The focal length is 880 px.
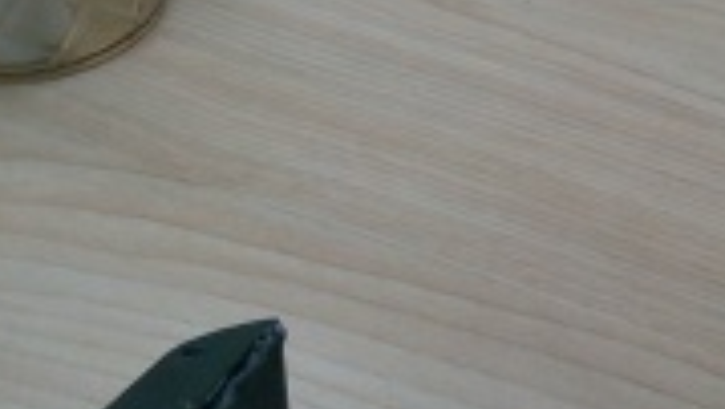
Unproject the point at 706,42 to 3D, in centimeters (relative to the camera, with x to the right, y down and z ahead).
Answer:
(9.7, -4.7, 24.2)

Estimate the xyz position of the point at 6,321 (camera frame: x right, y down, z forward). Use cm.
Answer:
(-7.1, 2.5, 19.5)

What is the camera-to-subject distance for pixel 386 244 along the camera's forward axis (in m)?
0.199

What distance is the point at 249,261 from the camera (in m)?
0.200

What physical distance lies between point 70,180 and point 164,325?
52 millimetres

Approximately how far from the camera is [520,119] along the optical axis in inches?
8.88

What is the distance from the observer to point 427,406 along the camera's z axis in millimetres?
168

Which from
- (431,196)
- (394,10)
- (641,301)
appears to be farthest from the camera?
(394,10)

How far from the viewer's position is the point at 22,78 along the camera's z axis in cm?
25.3

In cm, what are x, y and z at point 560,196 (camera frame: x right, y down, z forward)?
(4.7, -0.2, 20.5)

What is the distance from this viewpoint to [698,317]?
17.5cm

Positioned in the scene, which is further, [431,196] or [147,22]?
[147,22]

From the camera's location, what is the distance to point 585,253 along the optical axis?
191 mm

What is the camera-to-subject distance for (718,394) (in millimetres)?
162

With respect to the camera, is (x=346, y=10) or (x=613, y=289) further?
(x=346, y=10)

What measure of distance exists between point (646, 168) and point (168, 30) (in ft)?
0.450

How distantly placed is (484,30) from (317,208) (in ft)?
0.263

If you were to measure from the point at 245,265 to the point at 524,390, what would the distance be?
68 millimetres

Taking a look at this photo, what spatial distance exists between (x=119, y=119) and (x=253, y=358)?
0.514 feet

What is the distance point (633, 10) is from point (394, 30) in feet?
0.228

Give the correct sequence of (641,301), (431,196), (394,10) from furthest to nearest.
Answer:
(394,10) → (431,196) → (641,301)

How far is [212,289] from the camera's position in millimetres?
195
